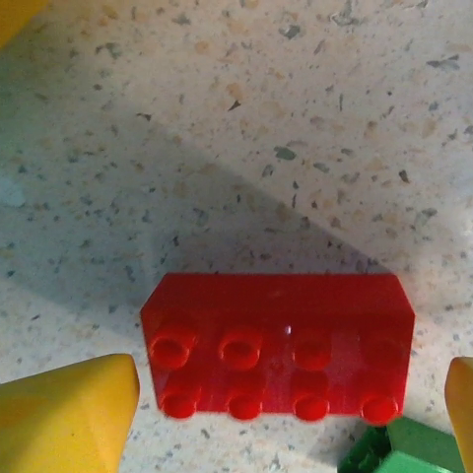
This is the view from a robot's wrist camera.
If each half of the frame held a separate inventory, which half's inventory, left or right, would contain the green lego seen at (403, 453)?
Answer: Right.
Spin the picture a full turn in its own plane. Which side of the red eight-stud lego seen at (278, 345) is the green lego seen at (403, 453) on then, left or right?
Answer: Right.
